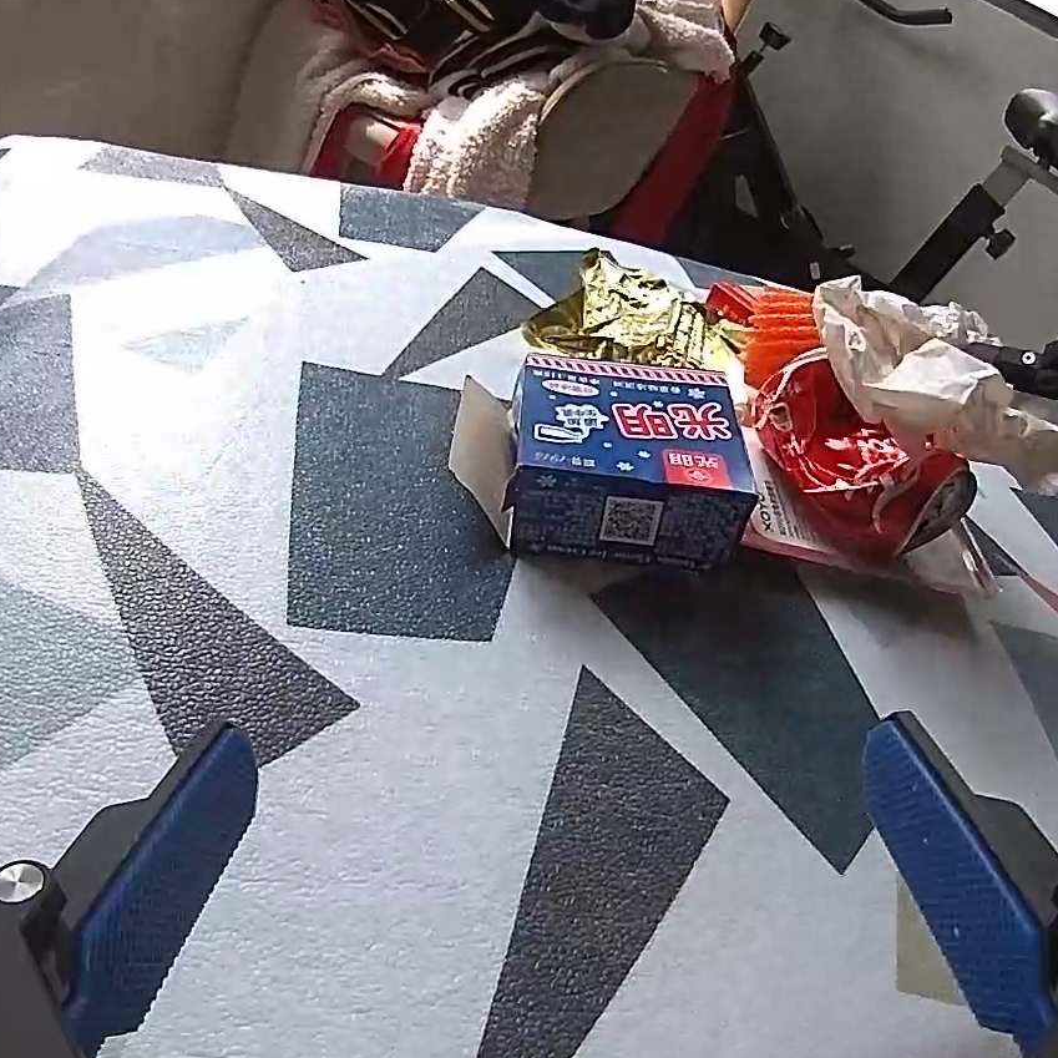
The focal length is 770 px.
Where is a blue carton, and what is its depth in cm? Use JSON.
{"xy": [632, 465], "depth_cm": 25.4}
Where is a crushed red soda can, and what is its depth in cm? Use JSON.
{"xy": [887, 499], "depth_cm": 29.2}
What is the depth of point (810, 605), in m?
0.301
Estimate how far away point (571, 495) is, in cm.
25.4
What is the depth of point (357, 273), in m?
0.403
